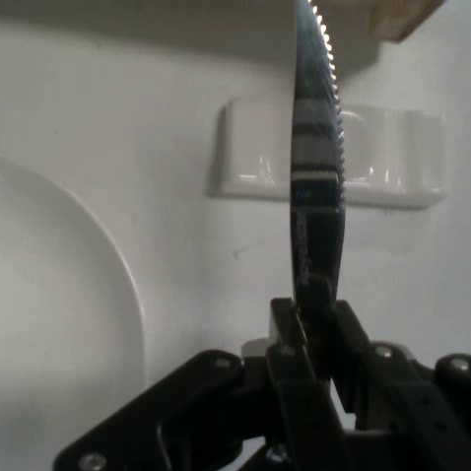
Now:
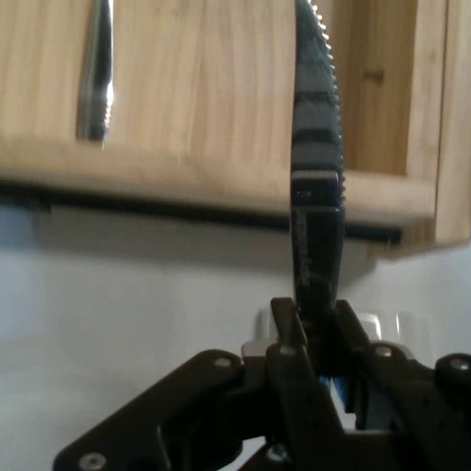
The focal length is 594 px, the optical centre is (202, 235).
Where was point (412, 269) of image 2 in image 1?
[424, 65]
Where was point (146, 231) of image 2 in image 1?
out of view
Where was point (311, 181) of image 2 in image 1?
moved
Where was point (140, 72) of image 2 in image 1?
out of view
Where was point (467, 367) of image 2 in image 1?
on the gripper
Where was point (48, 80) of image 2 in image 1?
out of view
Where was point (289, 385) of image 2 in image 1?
on the gripper
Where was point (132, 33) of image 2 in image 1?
out of view
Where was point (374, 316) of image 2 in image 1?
[372, 118]
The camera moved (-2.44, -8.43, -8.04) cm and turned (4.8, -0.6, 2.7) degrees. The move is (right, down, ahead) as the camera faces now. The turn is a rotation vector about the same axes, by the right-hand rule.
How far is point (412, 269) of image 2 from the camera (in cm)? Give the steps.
Same point in image 1: (424, 65)
Lens distortion: small
Without the rotation = (424, 65) rotated by (-4.8, 0.6, -2.7) degrees = (419, 107)
Parallax in y = 107 − 269 = -162 px
Pixels from centre = 107 − 235 = -128 px
Depth = (focal length × move down − pixels from centre × move ahead) ÷ parallax = (594 × (-8.43) − (-128) × (-8.04)) ÷ (-162) = (-5007.42 − 1029.12) ÷ (-162) = -6036.54 ÷ (-162) = 37.3 cm
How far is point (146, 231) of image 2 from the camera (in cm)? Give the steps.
Same point in image 1: out of view, so can't triangulate
Estimated depth ≈ 37.2 cm
